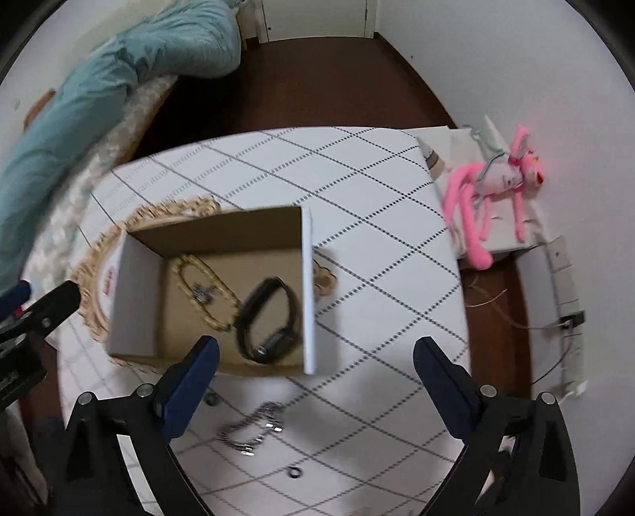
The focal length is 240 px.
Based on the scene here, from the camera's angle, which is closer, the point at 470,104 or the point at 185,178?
the point at 185,178

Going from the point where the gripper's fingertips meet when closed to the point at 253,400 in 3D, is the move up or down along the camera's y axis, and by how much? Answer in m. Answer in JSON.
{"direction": "down", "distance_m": 0.084}

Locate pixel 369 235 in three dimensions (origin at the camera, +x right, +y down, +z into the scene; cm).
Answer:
(5.5, -3.5, 24.5)

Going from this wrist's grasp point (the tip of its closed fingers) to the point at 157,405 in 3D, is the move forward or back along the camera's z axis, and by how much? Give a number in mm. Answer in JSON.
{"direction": "back", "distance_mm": 73}

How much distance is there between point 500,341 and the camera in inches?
23.56

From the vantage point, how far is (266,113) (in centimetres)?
95.1

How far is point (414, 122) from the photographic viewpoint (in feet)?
3.01

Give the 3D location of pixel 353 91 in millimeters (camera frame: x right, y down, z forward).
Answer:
(194, -908, 996)

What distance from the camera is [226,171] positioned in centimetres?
28.0

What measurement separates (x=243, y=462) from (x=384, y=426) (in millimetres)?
141

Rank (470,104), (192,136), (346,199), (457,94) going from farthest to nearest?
(192,136) → (457,94) → (470,104) → (346,199)

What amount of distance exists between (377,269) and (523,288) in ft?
2.22

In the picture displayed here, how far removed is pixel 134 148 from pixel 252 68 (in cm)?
118.9

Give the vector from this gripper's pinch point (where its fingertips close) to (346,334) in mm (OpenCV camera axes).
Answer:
(27, 22, 86)

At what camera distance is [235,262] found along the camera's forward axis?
0.780ft

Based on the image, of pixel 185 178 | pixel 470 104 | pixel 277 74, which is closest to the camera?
pixel 185 178

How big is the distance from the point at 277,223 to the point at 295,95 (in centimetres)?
115.1

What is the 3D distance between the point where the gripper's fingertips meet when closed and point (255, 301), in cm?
10.1

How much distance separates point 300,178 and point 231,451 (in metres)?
0.30

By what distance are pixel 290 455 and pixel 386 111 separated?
4.067ft

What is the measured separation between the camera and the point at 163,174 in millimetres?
288

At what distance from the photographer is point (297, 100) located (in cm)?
97.6

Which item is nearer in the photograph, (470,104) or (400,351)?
(400,351)

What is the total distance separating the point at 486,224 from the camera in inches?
19.92

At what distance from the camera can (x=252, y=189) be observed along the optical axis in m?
0.27

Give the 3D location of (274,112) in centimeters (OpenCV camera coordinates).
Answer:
(-19.2, -72.1, 95.0)

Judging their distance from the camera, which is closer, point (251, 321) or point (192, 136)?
point (251, 321)
